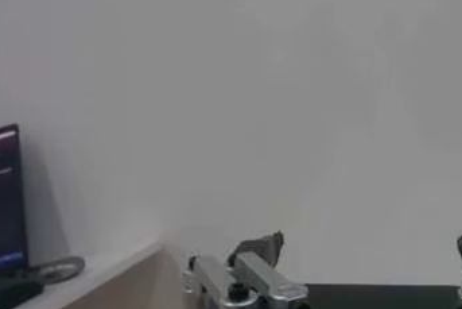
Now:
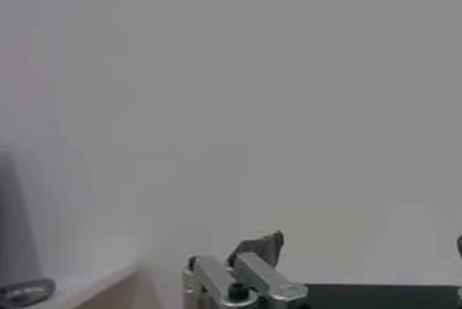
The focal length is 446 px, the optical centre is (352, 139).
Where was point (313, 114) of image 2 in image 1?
[327, 93]
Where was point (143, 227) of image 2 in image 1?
[165, 207]
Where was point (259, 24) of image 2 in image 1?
[272, 6]
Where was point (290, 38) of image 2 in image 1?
[303, 19]
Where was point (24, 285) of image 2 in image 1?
[56, 262]
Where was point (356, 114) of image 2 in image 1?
[370, 92]
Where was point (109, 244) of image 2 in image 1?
[133, 224]
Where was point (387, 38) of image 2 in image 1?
[399, 16]
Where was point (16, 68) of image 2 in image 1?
[38, 55]
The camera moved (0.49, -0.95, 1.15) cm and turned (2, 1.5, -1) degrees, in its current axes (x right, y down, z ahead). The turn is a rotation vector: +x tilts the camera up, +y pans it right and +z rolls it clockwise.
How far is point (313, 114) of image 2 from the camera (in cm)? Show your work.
Match in image 1: (327, 93)
Lens distortion: small
Without the rotation = (327, 93) rotated by (-2, -1.5, 1) degrees = (316, 108)
Shift in y = 108 - 114 = -6 px, too small to triangulate
Depth: about 71.1 cm
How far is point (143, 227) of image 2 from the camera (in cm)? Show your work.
Match in image 1: (165, 207)
Lens distortion: small
Without the rotation = (165, 207) rotated by (-2, -1.5, 1) degrees = (149, 220)
Shift in y = 220 - 227 = -7 px, too small to triangulate
Depth: about 76.1 cm
